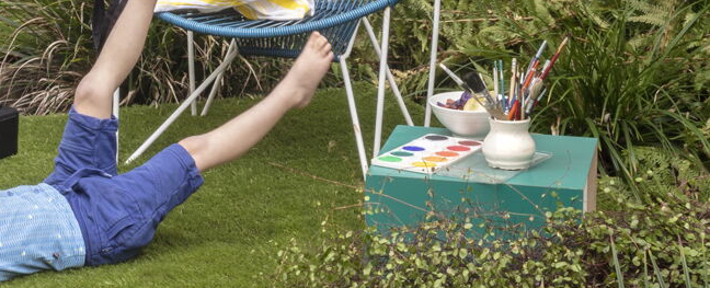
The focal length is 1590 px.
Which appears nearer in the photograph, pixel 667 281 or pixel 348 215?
pixel 667 281

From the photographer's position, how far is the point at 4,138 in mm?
4410

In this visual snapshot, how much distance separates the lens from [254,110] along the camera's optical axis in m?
4.03

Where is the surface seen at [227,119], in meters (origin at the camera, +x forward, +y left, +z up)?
(4.88, 0.39, 0.07)

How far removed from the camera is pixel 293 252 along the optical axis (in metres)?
2.87

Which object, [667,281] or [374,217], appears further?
[374,217]

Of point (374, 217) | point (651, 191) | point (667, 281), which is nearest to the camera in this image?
point (667, 281)

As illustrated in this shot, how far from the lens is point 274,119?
160 inches

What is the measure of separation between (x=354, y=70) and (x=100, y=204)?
6.14 feet

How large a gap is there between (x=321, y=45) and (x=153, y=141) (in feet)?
2.17

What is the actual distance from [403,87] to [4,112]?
139 cm

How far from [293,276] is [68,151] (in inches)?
39.9

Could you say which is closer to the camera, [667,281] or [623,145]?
[667,281]

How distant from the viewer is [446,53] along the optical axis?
493cm

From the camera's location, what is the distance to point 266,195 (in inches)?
167

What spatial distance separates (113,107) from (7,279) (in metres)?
0.92

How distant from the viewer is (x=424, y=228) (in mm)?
2837

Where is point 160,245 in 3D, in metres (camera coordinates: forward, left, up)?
(3.86, 0.47, -0.25)

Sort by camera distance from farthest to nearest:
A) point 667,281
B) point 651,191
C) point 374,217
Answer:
point 651,191 > point 374,217 > point 667,281

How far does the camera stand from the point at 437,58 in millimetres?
5083

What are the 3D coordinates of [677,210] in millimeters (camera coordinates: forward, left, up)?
(2994, -587, -122)

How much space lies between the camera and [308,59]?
4.17 m

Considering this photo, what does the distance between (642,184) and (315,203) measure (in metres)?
0.80
